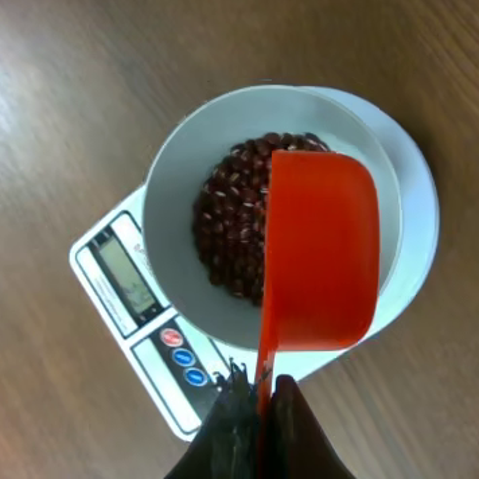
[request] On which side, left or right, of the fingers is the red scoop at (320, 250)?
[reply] Right
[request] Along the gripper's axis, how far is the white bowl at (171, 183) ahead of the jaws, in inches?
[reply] 5.6 inches
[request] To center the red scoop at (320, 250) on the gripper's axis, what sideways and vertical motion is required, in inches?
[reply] 0.5 inches right, 1.1 inches up
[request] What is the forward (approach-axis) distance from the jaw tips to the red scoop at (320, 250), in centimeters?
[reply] 1.7 centimeters
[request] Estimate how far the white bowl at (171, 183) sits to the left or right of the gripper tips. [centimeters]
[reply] 5.0 centimeters left
